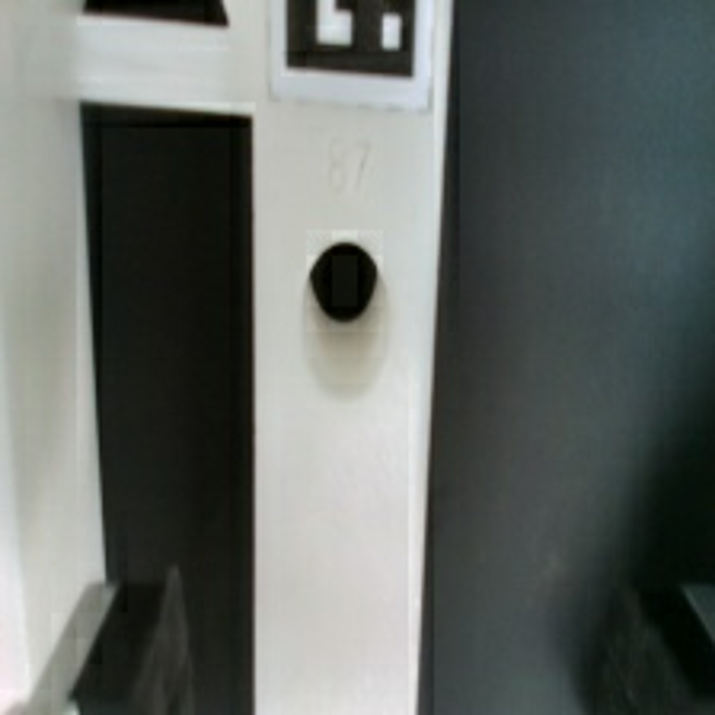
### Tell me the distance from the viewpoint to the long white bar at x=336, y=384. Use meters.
About 0.086 m from the camera.

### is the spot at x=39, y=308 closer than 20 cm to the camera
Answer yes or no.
Yes.

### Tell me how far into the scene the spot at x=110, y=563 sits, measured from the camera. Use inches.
The camera is 4.8 in from the spot at x=110, y=563.

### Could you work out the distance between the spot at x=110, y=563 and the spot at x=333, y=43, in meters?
They're about 0.090 m apart.

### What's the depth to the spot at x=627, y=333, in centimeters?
11.8 cm, roughly.

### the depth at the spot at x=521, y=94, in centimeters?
It's roughly 10.9 cm from the lens.

